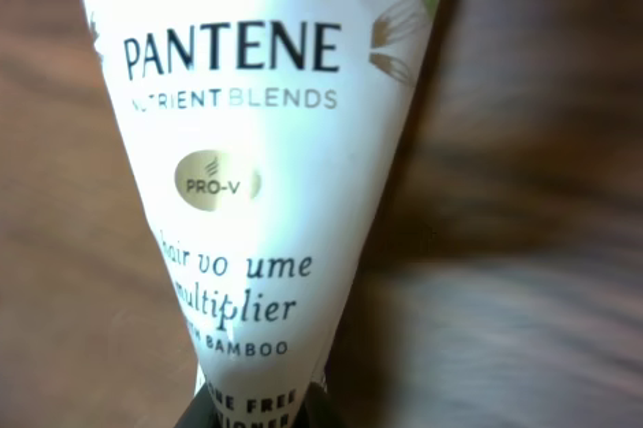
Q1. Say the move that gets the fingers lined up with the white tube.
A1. In the plane normal to the approach direction, the tool must move to align with the white tube by 0 millimetres to the right and 66 millimetres up.

